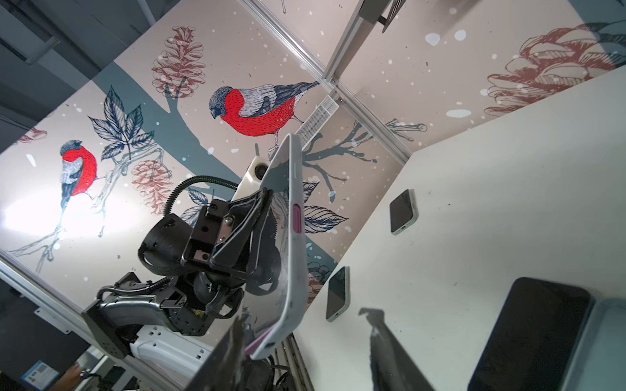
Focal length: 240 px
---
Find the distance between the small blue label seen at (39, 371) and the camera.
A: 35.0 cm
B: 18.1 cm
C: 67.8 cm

C

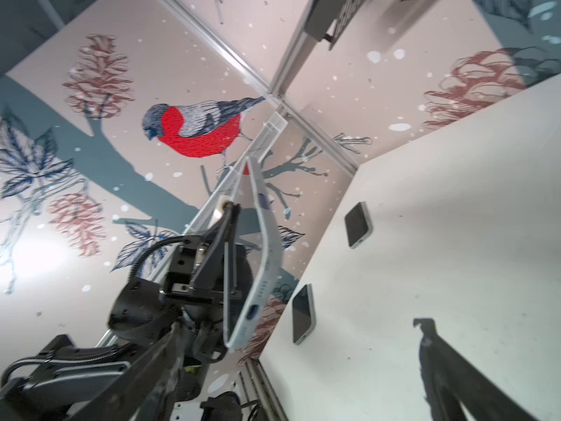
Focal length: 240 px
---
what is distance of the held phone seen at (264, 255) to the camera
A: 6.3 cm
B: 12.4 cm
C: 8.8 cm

B

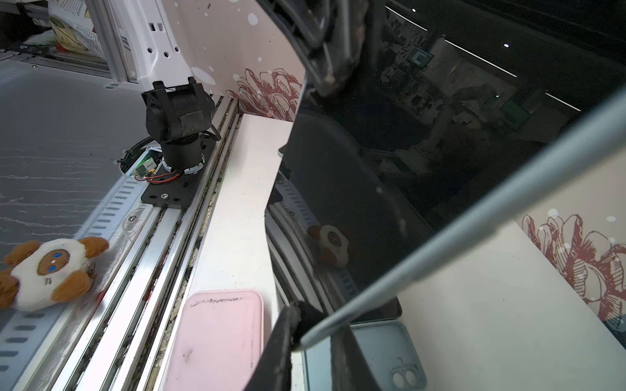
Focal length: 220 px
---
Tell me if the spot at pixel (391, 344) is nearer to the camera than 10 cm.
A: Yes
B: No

B

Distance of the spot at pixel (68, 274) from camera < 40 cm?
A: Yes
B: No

A

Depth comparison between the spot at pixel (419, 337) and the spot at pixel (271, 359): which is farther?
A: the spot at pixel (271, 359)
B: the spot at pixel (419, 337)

B

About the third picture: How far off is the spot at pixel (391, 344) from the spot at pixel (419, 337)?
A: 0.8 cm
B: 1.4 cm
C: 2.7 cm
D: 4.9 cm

D

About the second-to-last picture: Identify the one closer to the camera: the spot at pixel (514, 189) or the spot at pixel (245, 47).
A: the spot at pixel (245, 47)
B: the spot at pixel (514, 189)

B

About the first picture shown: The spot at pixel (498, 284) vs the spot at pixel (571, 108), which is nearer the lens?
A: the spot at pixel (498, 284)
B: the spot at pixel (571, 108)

A

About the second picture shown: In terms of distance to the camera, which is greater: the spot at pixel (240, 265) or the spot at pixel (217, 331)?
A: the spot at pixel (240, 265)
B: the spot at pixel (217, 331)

B

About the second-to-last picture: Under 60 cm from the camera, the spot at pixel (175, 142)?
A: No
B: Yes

A

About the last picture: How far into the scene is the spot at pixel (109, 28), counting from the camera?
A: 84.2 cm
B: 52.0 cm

B

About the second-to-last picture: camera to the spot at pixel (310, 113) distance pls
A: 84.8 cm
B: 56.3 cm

A

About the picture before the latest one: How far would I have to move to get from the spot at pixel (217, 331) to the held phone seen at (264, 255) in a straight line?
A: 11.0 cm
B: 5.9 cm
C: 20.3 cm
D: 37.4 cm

C

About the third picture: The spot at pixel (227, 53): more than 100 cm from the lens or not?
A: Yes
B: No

B

